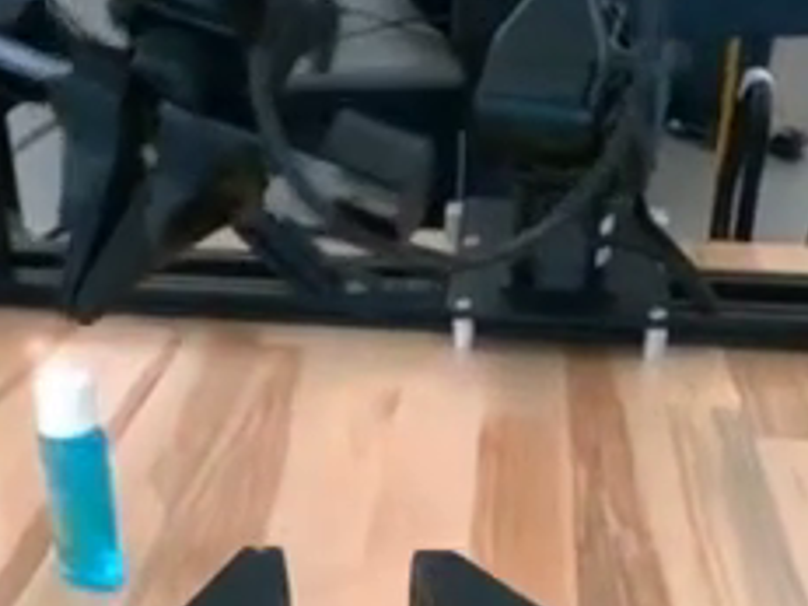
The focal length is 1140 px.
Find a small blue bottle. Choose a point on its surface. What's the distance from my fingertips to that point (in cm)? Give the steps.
Where the fingertips would meet: at (352, 597), depth ≈ 10.9 cm
Small blue bottle: at (75, 446), depth ≈ 43.9 cm
Ahead = object depth - fingertip depth = 43.9 - 10.9 = 33.0 cm
Right of the fingertips ≈ -7.5 cm
Down from the fingertips ≈ -0.2 cm
Distance = √(ahead² + right² + down²) = √(33.0² + (-7.5)² + (-0.2)²) = 33.8 cm
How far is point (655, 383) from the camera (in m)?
0.611
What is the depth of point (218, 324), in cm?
70.7
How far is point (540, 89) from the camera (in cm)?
59.0
